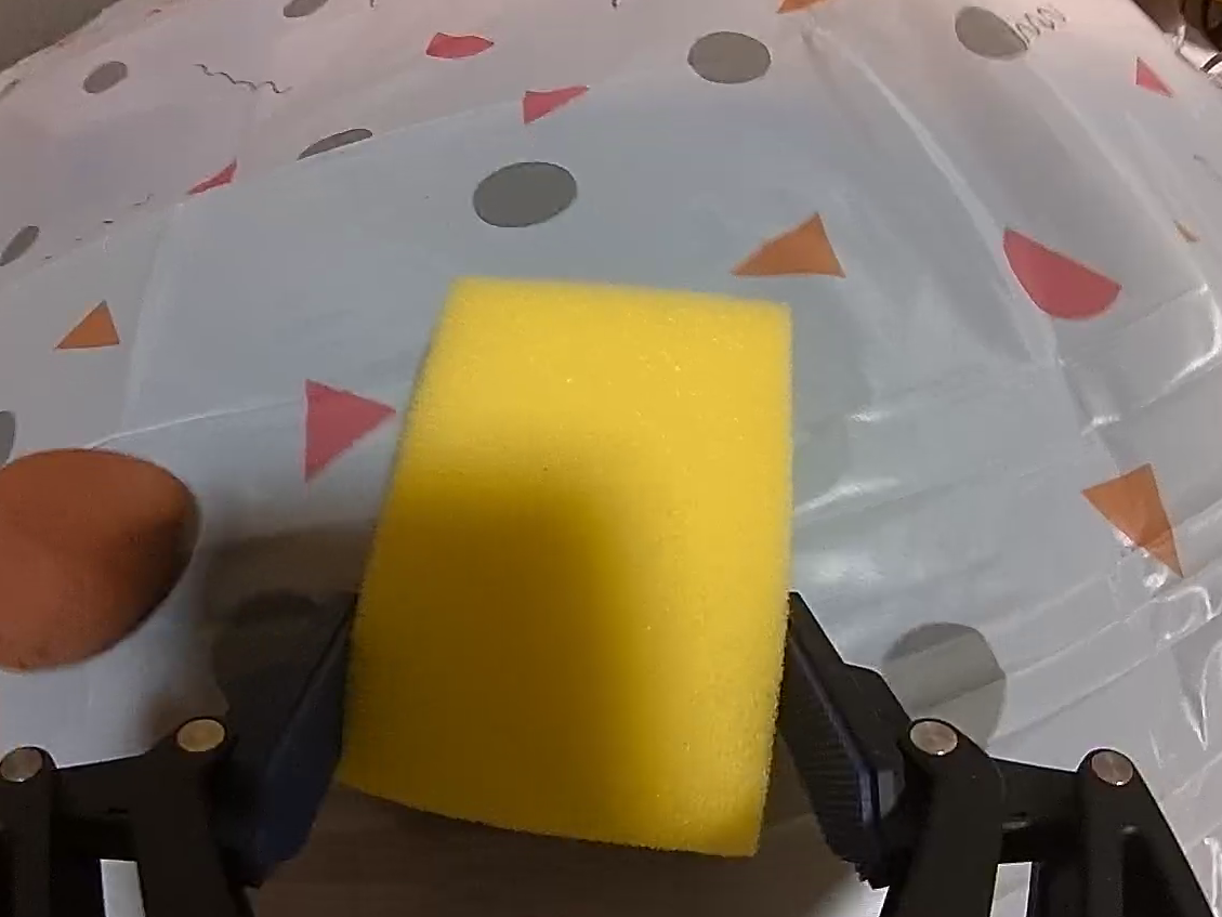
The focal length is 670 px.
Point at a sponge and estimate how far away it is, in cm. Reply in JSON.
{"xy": [572, 618], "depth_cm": 9.6}
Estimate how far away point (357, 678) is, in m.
0.10
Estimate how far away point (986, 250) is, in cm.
15.7
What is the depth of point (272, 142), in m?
0.25
